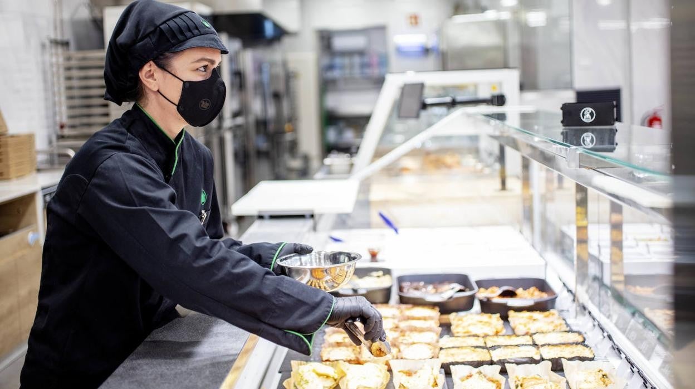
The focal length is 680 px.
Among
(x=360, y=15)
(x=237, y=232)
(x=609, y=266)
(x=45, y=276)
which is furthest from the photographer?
(x=360, y=15)

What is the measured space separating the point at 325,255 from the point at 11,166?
3508mm

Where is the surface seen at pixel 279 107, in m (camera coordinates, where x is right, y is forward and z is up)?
(-1.02, 10.21, 1.31)

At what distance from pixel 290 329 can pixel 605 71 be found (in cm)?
520

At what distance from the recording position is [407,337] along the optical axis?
7.55 feet

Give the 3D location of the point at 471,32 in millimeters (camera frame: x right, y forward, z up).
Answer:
(1451, 7969, 1901)

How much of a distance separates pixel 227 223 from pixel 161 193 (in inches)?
252

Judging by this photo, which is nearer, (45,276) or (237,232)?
(45,276)

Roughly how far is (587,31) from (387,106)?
2740 millimetres

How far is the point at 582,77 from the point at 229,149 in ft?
12.7

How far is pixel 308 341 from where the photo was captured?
1.52m

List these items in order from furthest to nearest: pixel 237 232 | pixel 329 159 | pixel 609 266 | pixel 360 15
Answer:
pixel 360 15
pixel 237 232
pixel 329 159
pixel 609 266

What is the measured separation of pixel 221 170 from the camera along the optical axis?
7613 mm

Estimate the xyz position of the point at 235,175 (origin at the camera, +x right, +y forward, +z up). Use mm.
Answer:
(-1375, 8336, 235)

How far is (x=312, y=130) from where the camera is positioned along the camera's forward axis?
11.4m

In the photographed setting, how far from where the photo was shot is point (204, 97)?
5.63 ft

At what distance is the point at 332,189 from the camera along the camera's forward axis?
326 cm

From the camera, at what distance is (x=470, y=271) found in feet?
9.32

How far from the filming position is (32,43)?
223 inches

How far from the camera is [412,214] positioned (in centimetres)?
356

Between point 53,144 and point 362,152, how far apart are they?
322 cm

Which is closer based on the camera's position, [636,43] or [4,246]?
[4,246]
